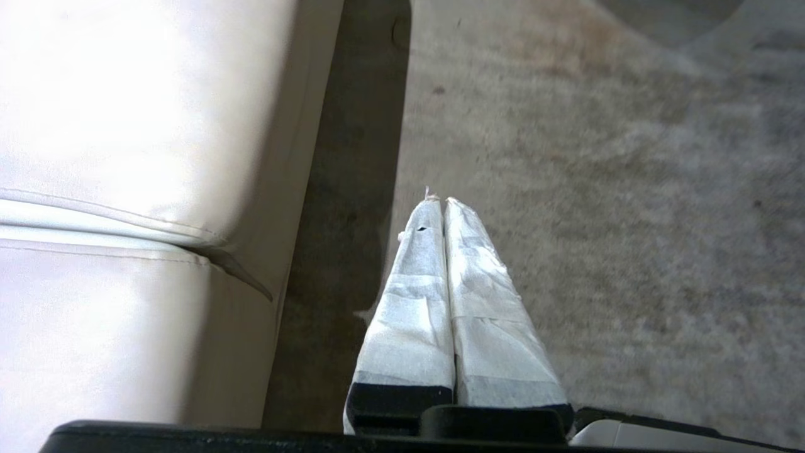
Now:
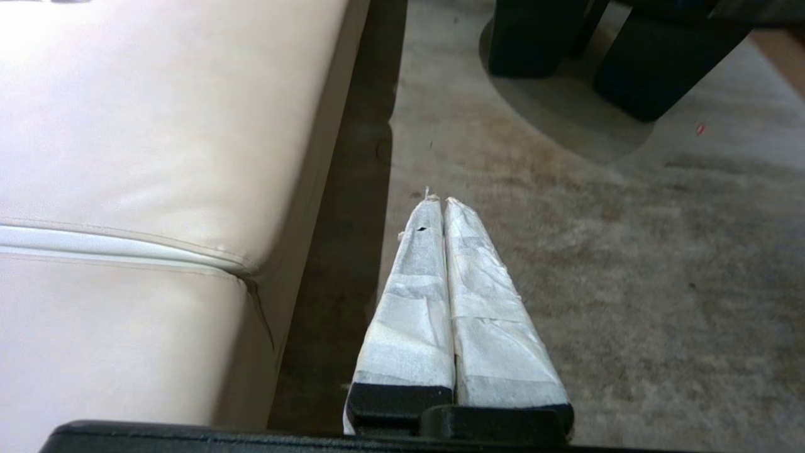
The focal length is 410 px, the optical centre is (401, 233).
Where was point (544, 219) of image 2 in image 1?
[590, 121]
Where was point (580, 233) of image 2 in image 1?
[631, 139]
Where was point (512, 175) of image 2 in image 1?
[556, 64]
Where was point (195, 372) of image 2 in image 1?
[145, 395]
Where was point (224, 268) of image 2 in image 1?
[176, 243]
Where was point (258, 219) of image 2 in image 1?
[219, 172]
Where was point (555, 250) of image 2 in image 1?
[599, 160]
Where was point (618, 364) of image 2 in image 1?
[656, 293]
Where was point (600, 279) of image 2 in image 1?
[648, 195]
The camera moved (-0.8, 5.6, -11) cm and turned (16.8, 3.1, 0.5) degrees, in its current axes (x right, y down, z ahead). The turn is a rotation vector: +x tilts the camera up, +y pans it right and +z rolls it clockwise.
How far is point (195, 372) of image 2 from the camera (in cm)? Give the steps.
Match in image 1: (145, 395)
Lens distortion: small
With the camera's turn undone = (145, 395) rotated by (-16.8, -3.1, -0.5) degrees = (61, 572)
Disparity in y = 572 - 372 = 200 px
Pixels from centre = 572 - 233 = 339 px
Depth = (focal length * move down - pixels from centre * move ahead) / disparity = (410 * 5.6 - 339 * (-11)) / 200 = (2296 - (-3729)) / 200 = 6025 / 200 = 30.1 cm
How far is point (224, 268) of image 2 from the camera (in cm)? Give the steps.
Match in image 1: (176, 243)
Lens distortion: small
With the camera's turn undone = (176, 243) rotated by (-16.8, -3.1, -0.5) degrees = (133, 373)
Disparity in y = 373 - 268 = 105 px
Pixels from centre = 373 - 233 = 140 px
Depth = (focal length * move down - pixels from centre * move ahead) / disparity = (410 * 5.6 - 140 * (-11)) / 105 = (2296 - (-1540)) / 105 = 3836 / 105 = 36.5 cm
